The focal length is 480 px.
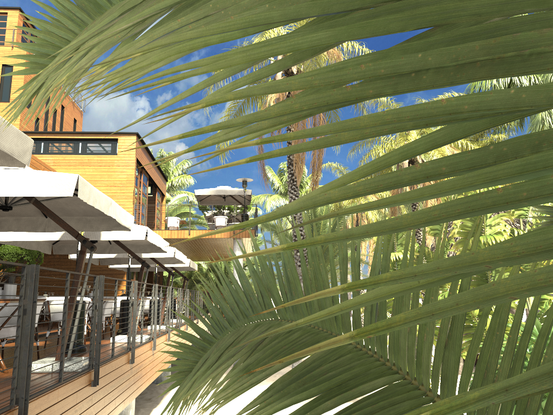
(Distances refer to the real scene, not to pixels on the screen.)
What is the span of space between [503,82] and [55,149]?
66.8 feet

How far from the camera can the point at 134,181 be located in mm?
18448

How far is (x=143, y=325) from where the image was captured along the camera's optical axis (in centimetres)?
1380

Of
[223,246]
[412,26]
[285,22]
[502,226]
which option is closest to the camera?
[412,26]

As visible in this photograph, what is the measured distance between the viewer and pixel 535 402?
0.65m

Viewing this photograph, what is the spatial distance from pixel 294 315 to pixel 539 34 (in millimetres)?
954

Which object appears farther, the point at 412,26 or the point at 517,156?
the point at 412,26

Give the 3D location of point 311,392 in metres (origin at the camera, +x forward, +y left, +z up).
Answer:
(0.87, -0.06, -0.35)

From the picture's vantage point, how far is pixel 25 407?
339 centimetres

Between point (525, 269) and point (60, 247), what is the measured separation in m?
8.68

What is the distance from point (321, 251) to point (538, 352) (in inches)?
20.0

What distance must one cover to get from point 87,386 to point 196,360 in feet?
12.4

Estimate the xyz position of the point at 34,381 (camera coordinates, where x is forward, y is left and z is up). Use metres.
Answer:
(4.43, 2.23, -1.69)

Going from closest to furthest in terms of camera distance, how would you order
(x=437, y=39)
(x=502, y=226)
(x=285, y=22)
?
(x=437, y=39), (x=285, y=22), (x=502, y=226)

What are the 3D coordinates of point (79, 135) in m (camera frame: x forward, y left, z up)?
(18.56, 7.65, 2.44)

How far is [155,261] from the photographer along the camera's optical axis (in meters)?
12.1

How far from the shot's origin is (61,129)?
33.2 meters

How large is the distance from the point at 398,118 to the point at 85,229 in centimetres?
704

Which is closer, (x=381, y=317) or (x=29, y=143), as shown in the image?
(x=381, y=317)

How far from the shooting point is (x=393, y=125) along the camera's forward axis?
262mm

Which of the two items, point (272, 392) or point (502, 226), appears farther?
point (502, 226)

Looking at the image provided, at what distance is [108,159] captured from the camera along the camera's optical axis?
18454mm

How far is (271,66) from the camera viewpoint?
1.46 feet
